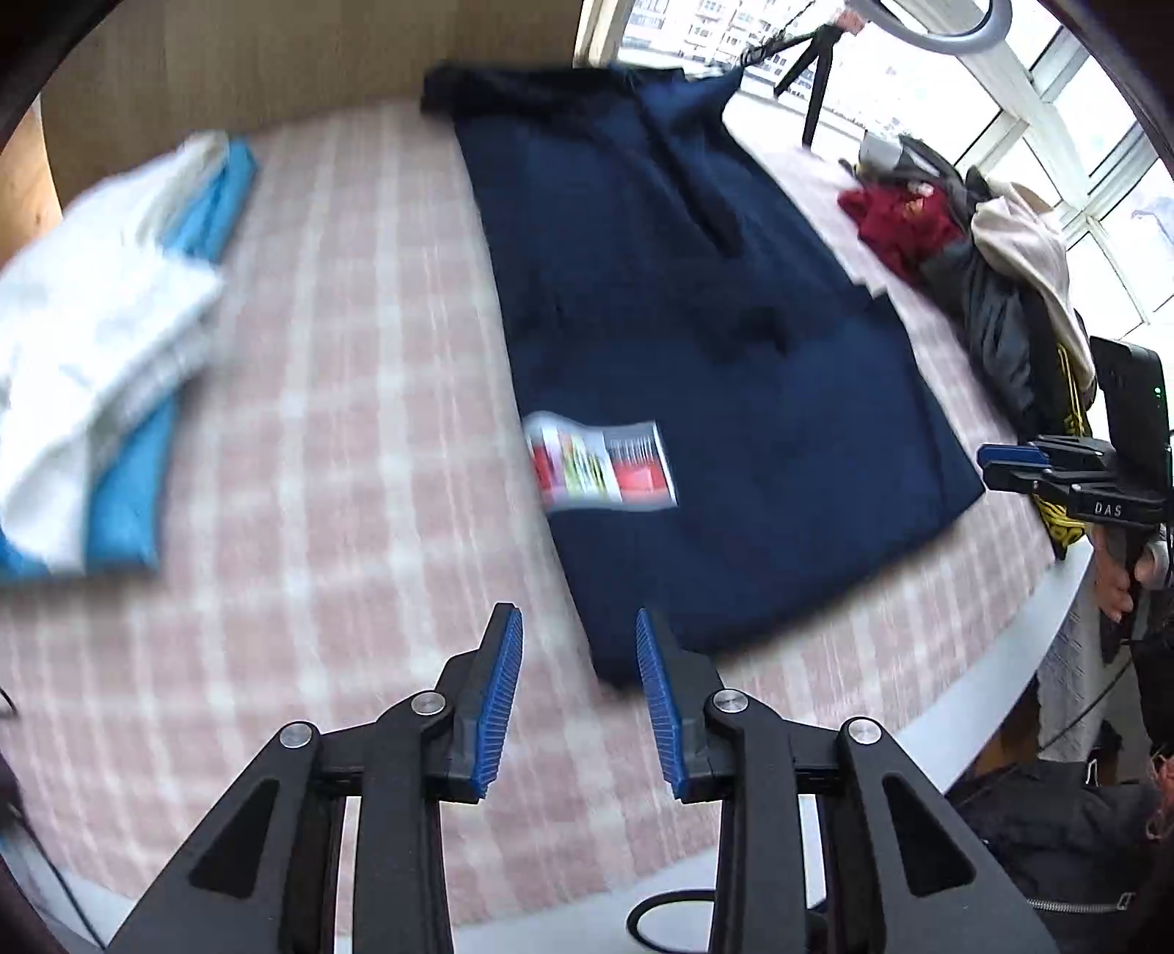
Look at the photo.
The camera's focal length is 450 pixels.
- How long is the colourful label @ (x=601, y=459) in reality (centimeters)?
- ~5.8cm.
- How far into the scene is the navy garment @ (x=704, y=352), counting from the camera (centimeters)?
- ~21.7cm.
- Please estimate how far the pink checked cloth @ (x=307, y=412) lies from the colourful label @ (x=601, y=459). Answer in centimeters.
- ~13.1cm.
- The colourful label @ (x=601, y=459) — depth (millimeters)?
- ~188mm.
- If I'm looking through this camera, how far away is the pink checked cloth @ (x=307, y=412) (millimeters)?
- ~169mm.
